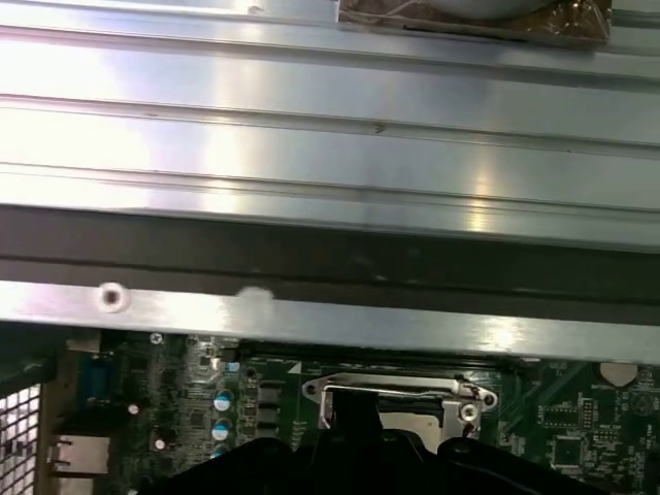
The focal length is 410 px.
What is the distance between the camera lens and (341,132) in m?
0.242

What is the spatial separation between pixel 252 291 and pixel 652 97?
0.961 feet

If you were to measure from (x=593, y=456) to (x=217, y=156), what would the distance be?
0.266m

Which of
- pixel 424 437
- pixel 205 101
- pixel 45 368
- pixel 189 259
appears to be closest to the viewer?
pixel 189 259

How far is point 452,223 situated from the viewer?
0.246 metres

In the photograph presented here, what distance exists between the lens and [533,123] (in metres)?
0.244

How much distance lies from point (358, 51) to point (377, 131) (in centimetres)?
4.9

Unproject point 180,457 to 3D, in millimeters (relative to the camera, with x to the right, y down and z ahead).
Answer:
(-76, 107, 211)

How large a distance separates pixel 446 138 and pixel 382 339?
0.673 ft

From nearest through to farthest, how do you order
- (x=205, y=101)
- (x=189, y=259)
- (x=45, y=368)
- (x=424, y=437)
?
1. (x=189, y=259)
2. (x=45, y=368)
3. (x=424, y=437)
4. (x=205, y=101)

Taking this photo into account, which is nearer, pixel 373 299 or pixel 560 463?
pixel 373 299

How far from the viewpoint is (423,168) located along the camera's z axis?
9.61 inches

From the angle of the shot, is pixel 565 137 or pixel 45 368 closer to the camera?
pixel 45 368

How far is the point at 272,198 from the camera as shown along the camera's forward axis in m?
0.243

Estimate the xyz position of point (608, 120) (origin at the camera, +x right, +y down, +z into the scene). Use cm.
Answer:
(17.0, -8.0, 24.5)

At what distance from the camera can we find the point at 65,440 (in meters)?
0.181

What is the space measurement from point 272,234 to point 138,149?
20.8 cm

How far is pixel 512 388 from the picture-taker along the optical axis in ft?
0.709

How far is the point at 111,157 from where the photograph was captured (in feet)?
0.777

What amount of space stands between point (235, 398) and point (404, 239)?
0.177 m

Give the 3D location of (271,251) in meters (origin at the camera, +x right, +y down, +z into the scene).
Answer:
(-0.009, 0.000, 0.065)

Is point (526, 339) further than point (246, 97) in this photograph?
No

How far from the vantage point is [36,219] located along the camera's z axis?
64mm
